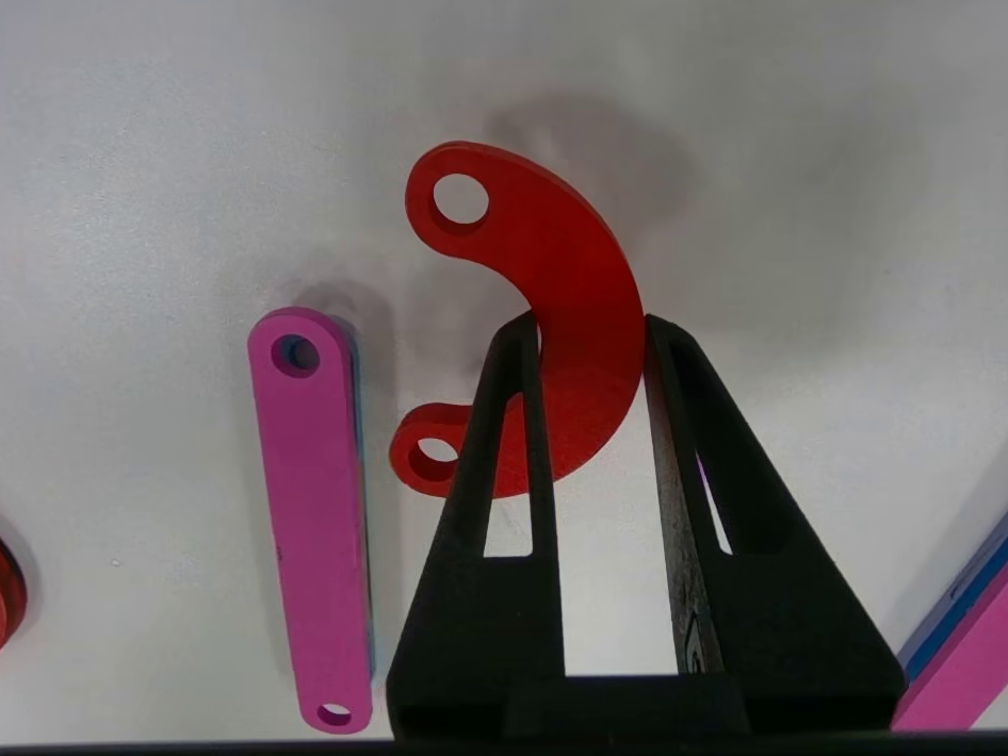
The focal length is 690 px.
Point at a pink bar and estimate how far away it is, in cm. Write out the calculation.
Position in the image: (311, 512)
Endpoints: (271, 523), (365, 517)
Size in pixels = sqrt((365 - 271)^2 + (523 - 517)^2) = 94 px
Actual size ≈ 2.2 cm
Depth = focal length * actual size / size in pixels = 690 * 2.2 / 94 = 16.1 cm
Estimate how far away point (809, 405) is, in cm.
15.1
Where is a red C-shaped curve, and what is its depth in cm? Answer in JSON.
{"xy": [552, 298], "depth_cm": 12.1}
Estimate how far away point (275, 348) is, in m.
0.139
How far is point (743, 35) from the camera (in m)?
0.118
